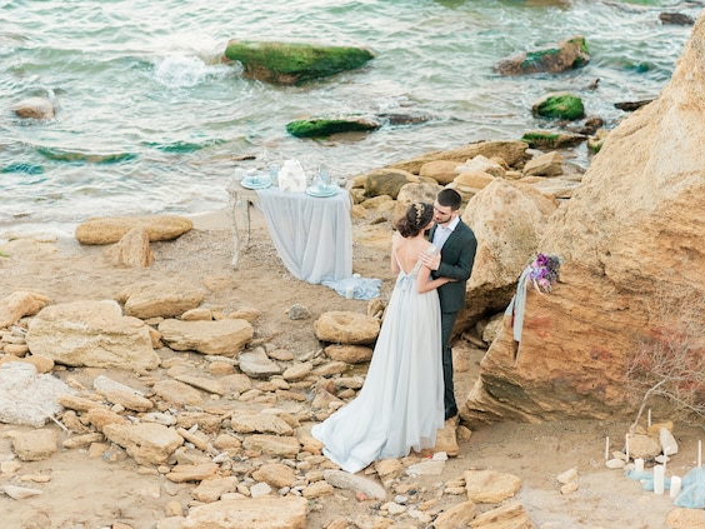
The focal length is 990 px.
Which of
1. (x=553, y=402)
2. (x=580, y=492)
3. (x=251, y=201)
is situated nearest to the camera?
(x=580, y=492)

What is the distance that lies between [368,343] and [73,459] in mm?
3459

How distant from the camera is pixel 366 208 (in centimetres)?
1441

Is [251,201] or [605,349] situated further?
[251,201]

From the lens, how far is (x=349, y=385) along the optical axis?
29.0 feet

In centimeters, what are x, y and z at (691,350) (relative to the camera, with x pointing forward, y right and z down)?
(687, 237, 60)

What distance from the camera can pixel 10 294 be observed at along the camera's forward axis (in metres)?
10.1

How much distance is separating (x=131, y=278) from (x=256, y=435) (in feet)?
14.0

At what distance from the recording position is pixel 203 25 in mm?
27142

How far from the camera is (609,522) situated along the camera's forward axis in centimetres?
578

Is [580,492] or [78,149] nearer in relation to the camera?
[580,492]

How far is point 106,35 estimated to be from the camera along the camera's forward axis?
2608cm

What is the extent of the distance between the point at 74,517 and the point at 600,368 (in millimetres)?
3786

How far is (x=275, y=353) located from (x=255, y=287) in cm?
178

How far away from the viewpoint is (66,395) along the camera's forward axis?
7533 millimetres

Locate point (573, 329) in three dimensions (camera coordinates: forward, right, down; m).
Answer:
(7.16, 1.60, 0.47)

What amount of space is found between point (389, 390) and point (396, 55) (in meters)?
17.9

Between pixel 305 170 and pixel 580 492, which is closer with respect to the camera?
pixel 580 492

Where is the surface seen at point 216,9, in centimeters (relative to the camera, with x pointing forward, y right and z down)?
(2847, -390, -734)

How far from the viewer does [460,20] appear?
26671mm

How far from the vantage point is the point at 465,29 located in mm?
25936

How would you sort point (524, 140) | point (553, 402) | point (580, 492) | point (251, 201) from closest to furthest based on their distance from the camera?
point (580, 492)
point (553, 402)
point (251, 201)
point (524, 140)

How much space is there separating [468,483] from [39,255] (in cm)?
762
